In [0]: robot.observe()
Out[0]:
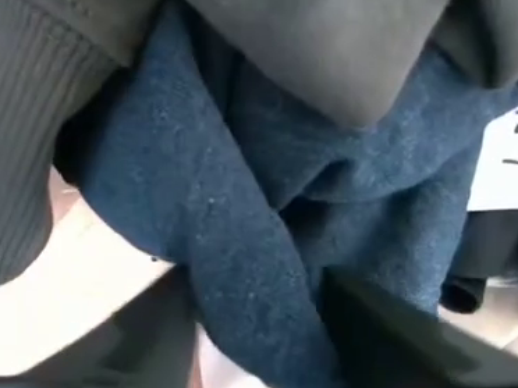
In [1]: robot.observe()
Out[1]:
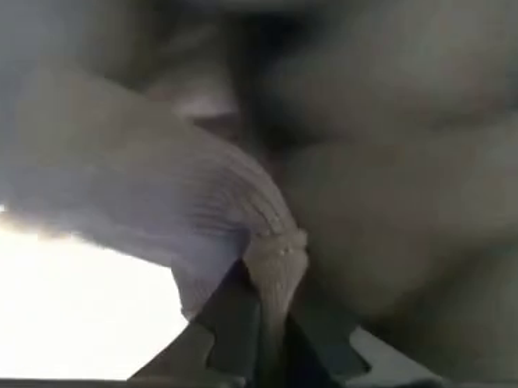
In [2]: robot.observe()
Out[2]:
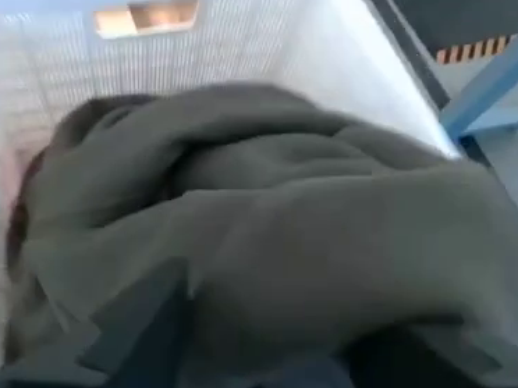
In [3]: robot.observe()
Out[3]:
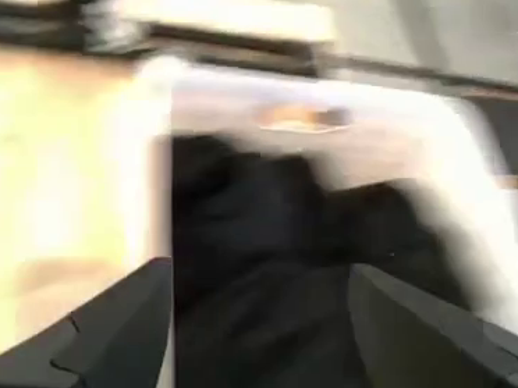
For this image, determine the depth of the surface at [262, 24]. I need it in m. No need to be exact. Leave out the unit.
0.76
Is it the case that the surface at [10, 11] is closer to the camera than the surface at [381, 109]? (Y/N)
N
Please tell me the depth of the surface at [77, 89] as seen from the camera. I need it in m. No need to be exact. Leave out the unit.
0.59
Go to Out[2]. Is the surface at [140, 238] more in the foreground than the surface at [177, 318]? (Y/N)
N
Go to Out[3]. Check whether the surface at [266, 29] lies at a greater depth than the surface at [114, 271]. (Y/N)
Y
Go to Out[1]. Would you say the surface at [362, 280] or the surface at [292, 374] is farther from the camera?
surface at [362, 280]
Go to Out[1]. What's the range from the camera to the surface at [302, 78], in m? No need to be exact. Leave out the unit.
0.10
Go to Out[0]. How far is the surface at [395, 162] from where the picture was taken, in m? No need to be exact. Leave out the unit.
0.10
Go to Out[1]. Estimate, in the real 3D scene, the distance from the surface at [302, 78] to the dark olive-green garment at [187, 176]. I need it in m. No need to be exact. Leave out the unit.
0.03
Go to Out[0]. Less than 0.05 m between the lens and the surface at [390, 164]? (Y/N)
N
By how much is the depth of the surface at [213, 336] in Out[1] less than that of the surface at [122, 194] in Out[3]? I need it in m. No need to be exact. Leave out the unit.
0.47
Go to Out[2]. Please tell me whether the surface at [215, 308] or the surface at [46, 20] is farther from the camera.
surface at [46, 20]
